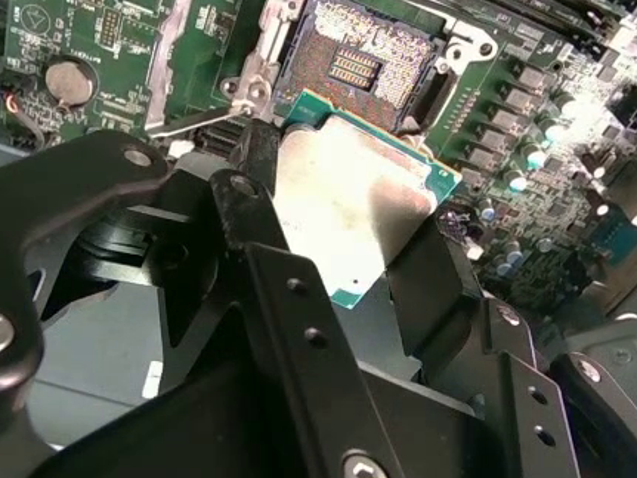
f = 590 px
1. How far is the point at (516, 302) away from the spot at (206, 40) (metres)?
0.215
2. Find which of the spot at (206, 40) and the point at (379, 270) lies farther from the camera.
spot at (206, 40)
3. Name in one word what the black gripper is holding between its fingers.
CPU
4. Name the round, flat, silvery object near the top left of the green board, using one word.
Battery
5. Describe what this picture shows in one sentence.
A black robotic gripper holds a silver-topped computer processor beside an open socket on a green motherboard.
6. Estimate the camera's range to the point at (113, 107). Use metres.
0.261
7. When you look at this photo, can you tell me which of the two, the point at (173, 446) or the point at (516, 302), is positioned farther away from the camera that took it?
point at (516, 302)
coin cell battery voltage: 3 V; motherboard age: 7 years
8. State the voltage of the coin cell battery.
The coin cell battery's voltage is 3 V.
